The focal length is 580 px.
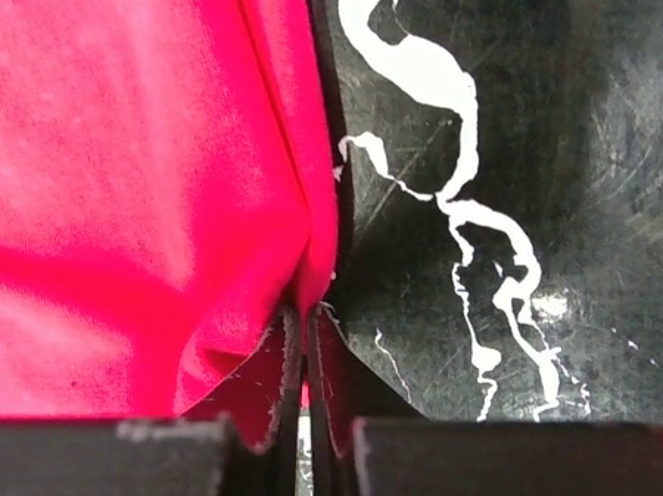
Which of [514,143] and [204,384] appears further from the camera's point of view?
[204,384]

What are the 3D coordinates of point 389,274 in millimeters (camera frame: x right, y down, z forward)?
(14, 6, 142)

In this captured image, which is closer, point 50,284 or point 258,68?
point 258,68

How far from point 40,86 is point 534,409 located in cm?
14.5

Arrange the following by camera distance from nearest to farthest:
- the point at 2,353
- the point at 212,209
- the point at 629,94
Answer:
the point at 629,94 → the point at 212,209 → the point at 2,353

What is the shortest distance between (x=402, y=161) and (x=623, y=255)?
5.2 cm

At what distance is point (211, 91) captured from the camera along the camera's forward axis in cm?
12.5

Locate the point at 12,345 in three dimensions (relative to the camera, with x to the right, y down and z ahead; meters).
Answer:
(-0.089, 0.027, 0.157)

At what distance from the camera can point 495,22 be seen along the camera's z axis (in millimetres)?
115

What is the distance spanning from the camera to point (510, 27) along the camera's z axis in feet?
0.375

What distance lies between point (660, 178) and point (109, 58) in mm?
121

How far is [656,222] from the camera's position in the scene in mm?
122

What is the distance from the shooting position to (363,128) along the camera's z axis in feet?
0.425

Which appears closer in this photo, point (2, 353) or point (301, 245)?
point (301, 245)

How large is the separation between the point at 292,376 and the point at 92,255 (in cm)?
7.6

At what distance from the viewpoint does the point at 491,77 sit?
119 millimetres

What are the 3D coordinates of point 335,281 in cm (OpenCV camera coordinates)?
(0.1, 0.9, 14.7)

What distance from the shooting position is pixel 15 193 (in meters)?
0.144

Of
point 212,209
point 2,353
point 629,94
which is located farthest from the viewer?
point 2,353

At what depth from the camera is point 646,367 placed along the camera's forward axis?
0.135 m

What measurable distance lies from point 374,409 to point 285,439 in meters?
0.017

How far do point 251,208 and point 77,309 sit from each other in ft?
0.184

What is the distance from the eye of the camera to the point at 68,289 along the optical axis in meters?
0.148
